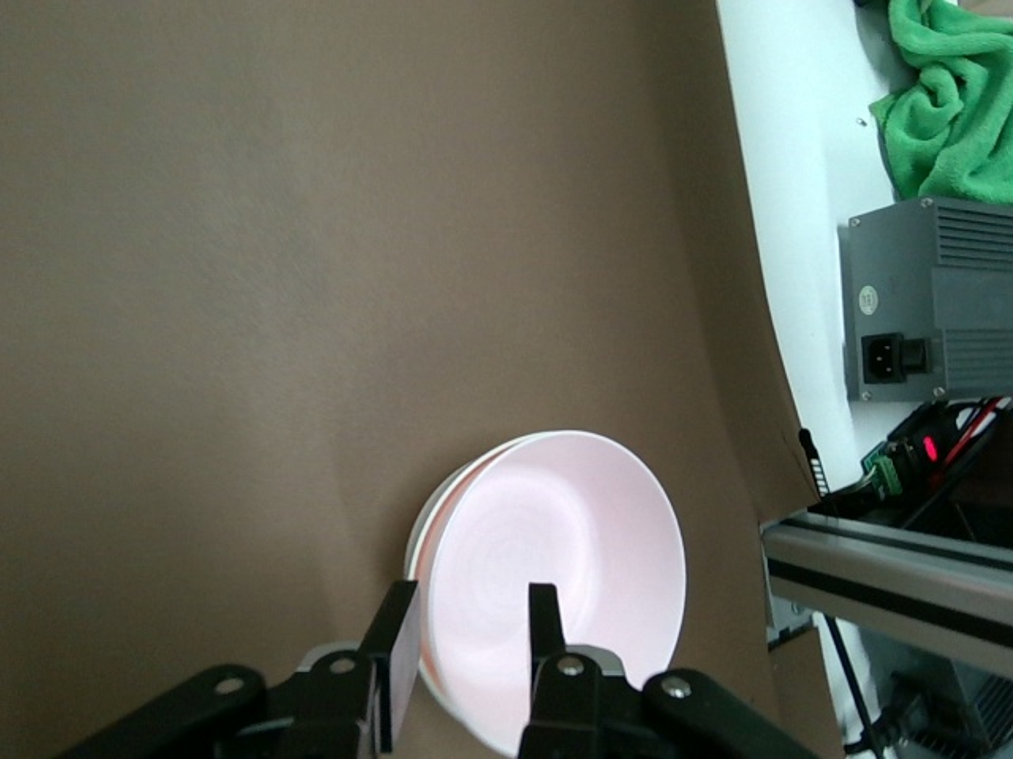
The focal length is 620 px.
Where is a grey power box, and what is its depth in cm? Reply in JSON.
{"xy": [934, 301], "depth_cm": 34.3}
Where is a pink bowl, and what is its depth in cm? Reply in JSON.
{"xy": [554, 570], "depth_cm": 26.7}
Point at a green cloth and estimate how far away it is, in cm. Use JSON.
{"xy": [952, 79], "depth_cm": 40.0}
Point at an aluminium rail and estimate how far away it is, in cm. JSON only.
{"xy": [887, 577], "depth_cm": 26.9}
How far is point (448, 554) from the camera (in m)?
0.245
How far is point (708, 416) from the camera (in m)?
0.324
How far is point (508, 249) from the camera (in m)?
0.280
